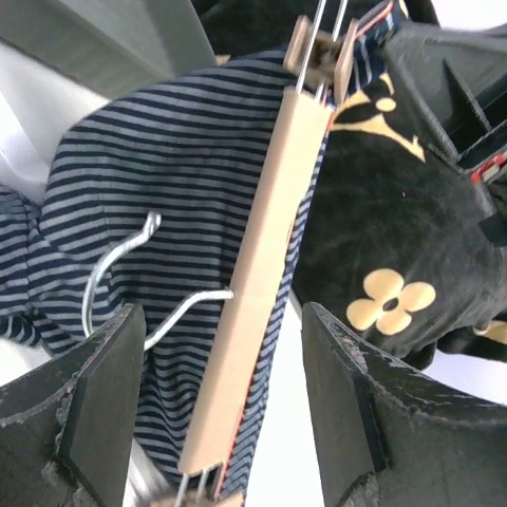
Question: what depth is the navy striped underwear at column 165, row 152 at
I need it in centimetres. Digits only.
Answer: 22.4

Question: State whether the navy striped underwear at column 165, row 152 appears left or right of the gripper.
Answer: left

